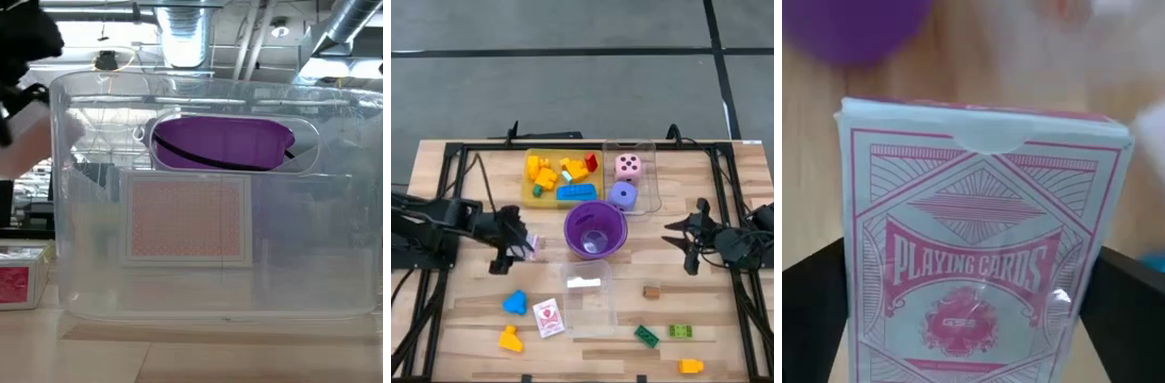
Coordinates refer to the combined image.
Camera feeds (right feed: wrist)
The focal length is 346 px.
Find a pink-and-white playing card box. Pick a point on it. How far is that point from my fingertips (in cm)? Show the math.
Where the fingertips would meet: at (964, 254), depth ~ 11.0 cm
Pink-and-white playing card box: at (979, 250), depth ~ 9.0 cm
Ahead = object depth - fingertip depth = 9.0 - 11.0 = -2.0 cm
Right of the fingertips ~ 0.2 cm
Down from the fingertips ~ -0.4 cm
Distance = sqrt(ahead**2 + right**2 + down**2) = sqrt((-2.0)**2 + 0.2**2 + (-0.4)**2) = 2.0 cm
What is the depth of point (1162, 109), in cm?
21.0
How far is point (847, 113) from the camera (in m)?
0.077
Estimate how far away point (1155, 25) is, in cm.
24.2
